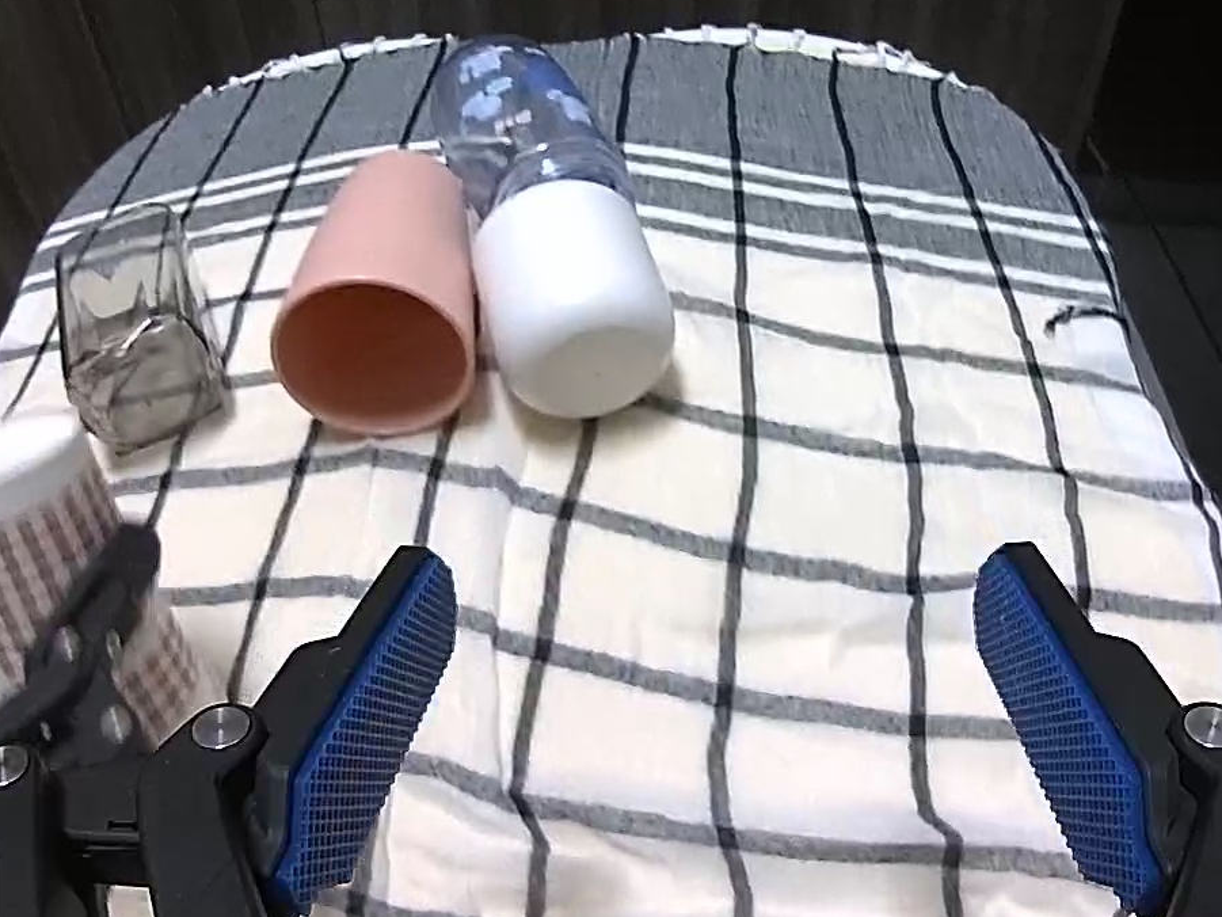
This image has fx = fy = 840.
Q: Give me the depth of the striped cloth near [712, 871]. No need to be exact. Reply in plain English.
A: I'd estimate 8 inches.
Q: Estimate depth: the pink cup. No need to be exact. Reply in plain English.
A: 12 inches.
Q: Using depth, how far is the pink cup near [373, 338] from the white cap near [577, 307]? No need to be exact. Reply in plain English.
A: I get 4 inches.
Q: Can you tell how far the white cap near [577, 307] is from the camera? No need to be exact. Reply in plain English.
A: It's 11 inches away.
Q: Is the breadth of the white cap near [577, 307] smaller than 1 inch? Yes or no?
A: no
